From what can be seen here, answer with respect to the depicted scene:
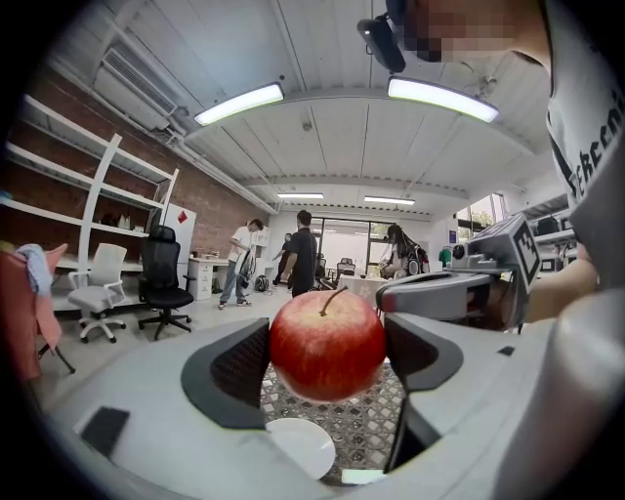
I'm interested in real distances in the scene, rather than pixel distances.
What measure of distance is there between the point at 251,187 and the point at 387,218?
13.248ft

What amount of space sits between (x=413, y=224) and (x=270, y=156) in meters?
4.25

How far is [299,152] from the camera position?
2.20 m

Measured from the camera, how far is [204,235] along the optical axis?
2501 millimetres

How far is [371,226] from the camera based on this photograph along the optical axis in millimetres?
4486

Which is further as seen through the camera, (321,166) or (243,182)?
(243,182)

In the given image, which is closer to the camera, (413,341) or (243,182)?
(413,341)

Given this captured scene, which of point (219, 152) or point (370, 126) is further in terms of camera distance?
point (219, 152)

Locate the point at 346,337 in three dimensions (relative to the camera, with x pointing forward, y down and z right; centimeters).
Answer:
(7.9, 5.5, 1.5)

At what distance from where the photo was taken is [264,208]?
4195 millimetres

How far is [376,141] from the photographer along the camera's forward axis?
171.0cm

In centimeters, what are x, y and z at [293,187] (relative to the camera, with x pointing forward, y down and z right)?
(355.7, -150.2, -69.3)

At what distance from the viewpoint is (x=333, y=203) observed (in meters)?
4.33

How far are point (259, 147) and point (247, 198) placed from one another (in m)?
1.79

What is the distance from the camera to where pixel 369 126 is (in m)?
1.48

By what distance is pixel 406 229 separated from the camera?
13.369 feet

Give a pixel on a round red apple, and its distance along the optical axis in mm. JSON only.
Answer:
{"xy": [327, 343], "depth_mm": 77}

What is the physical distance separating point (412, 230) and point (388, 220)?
2.711 ft
